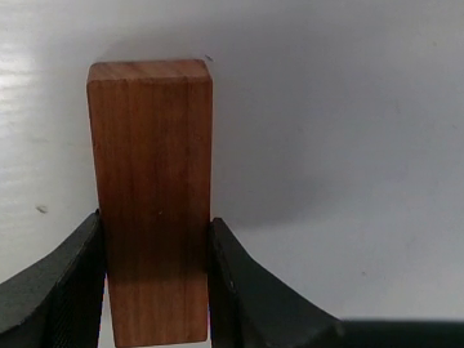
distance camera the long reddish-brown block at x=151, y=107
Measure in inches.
The estimated depth of the long reddish-brown block at x=151, y=107 from the camera is 4.7 in.
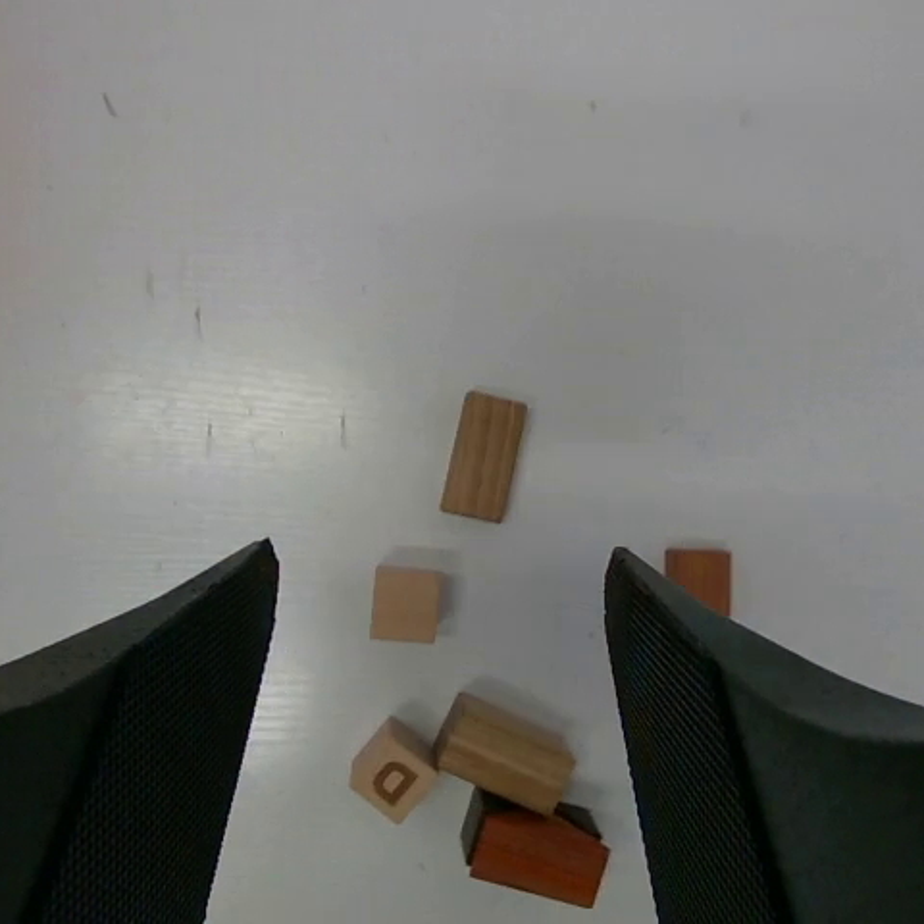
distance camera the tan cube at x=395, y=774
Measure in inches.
The estimated depth of the tan cube at x=395, y=774 from the camera is 13.5 in.
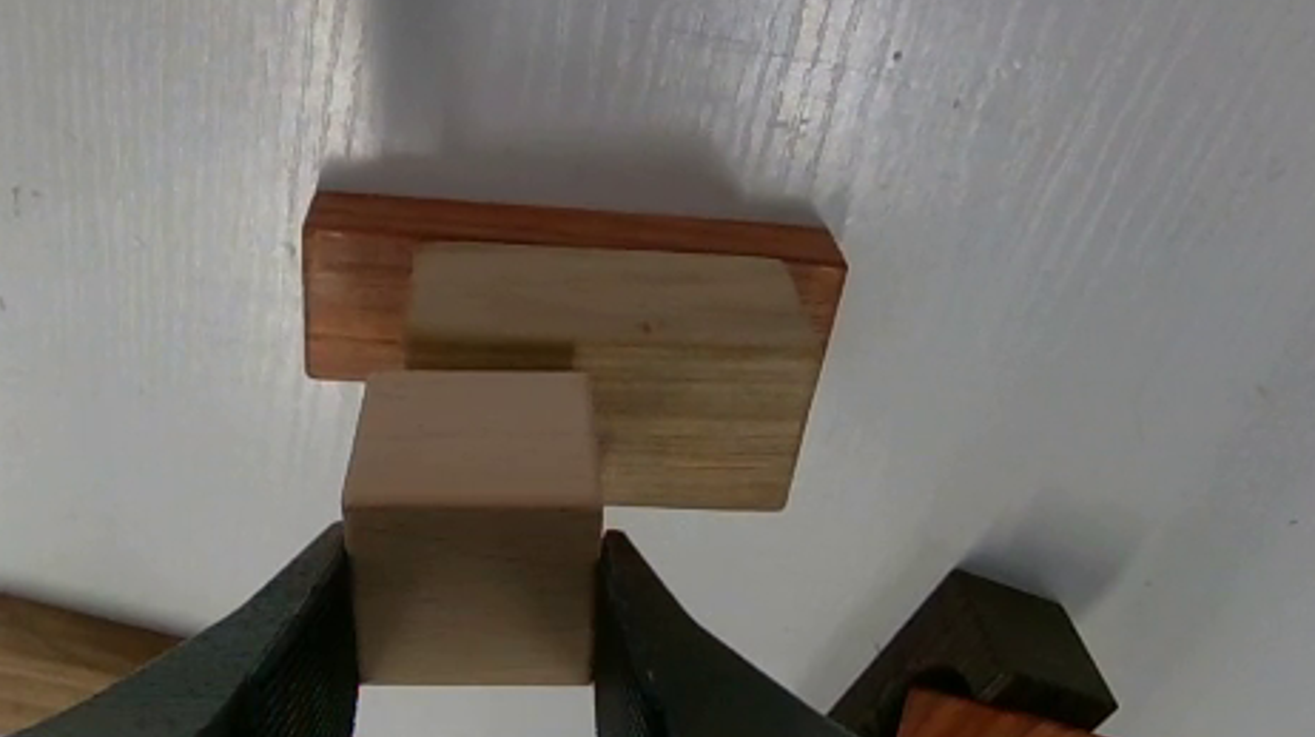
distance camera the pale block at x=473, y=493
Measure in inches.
The estimated depth of the pale block at x=473, y=493 from the camera is 4.9 in.
